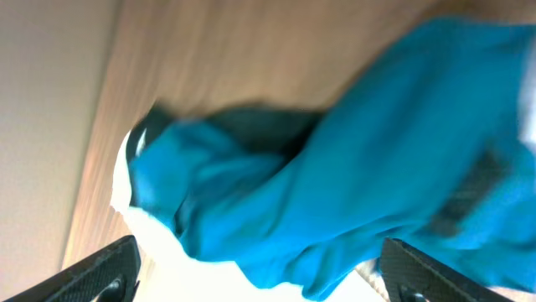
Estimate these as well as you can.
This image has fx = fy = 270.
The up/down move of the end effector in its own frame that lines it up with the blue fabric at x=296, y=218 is 14 cm down.
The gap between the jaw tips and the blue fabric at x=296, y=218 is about 24 cm.
